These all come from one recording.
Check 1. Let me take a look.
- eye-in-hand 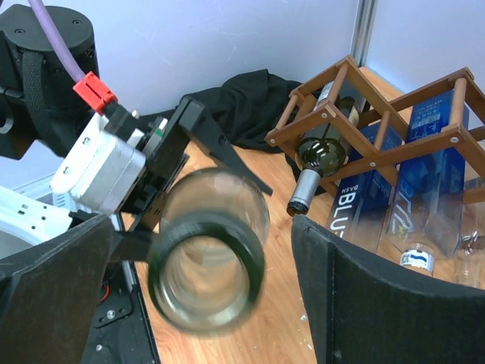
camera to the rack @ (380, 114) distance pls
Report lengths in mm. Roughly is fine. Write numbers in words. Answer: Five hundred fifty-eight millimetres.
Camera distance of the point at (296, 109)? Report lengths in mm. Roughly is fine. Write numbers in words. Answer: Seven hundred ninety-three millimetres.
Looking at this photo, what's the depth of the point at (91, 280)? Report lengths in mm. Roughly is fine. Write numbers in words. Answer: One hundred nineteen millimetres.
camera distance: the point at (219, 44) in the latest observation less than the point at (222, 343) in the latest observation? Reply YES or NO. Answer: NO.
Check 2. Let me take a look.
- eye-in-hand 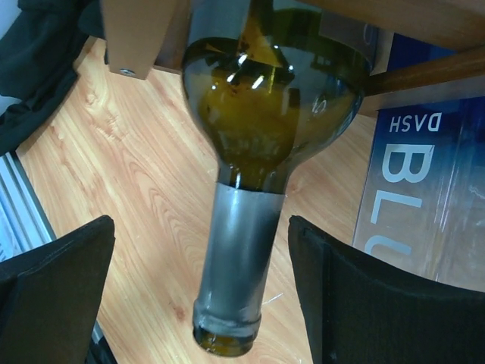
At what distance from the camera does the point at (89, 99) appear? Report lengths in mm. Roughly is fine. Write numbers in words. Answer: Four hundred millimetres.
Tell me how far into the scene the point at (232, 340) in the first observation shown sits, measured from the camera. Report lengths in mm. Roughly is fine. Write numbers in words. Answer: Four hundred ninety-four millimetres.
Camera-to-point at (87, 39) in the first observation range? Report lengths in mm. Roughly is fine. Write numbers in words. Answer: Two hundred fourteen millimetres.
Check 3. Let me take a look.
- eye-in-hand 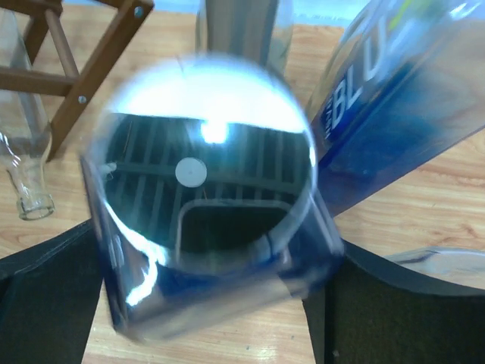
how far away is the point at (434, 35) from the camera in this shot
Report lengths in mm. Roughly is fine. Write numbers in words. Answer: One hundred twenty-eight millimetres.
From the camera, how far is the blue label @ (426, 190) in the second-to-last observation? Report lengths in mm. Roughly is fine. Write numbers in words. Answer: One hundred fifty-seven millimetres.
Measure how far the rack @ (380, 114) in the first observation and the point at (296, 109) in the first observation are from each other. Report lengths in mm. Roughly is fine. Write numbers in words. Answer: Two hundred sixty-three millimetres.
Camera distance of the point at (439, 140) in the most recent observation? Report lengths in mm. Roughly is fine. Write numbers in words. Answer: One hundred eighty-one millimetres.
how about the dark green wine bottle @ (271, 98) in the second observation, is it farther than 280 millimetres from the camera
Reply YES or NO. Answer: NO.
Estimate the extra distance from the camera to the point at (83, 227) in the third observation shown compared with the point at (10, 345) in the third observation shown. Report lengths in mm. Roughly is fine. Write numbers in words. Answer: Forty-eight millimetres.
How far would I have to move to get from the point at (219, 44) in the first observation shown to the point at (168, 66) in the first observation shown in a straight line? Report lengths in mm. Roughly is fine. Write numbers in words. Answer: One hundred twenty-five millimetres.
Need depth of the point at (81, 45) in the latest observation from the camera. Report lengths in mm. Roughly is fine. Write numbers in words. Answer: Four hundred fourteen millimetres.
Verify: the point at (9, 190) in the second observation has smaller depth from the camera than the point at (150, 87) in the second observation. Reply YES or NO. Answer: NO.
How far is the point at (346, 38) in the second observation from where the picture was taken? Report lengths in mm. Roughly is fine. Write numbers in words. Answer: One hundred ten millimetres.
